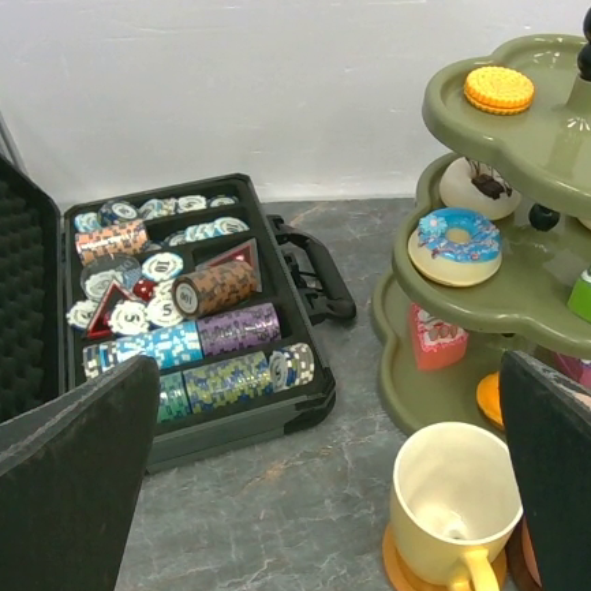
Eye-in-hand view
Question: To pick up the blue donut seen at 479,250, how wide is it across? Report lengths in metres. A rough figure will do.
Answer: roughly 0.06 metres

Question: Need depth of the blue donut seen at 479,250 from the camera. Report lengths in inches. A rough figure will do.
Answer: roughly 17 inches

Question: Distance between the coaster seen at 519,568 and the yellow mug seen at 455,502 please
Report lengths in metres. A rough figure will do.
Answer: roughly 0.06 metres

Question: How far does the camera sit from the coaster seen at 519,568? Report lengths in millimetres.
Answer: roughly 412 millimetres

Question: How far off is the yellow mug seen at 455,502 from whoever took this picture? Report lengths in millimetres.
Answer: roughly 419 millimetres

